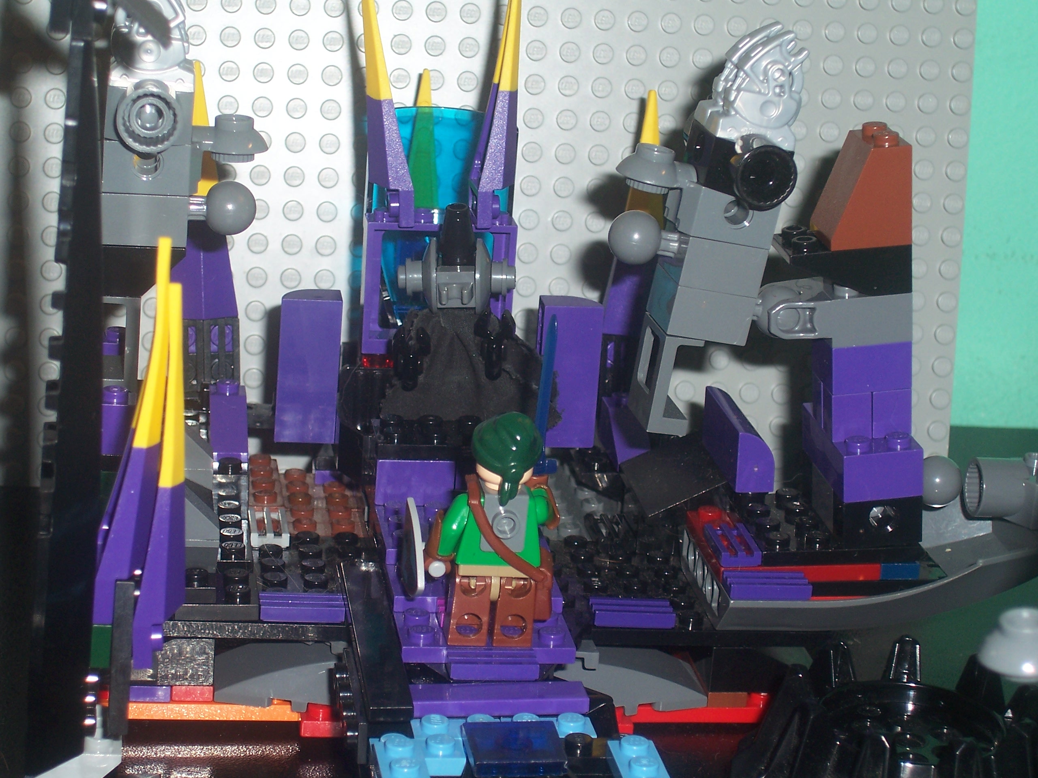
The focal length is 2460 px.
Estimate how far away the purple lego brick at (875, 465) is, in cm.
48.6
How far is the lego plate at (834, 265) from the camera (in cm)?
47.5
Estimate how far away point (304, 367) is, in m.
0.524
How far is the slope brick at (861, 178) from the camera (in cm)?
46.9
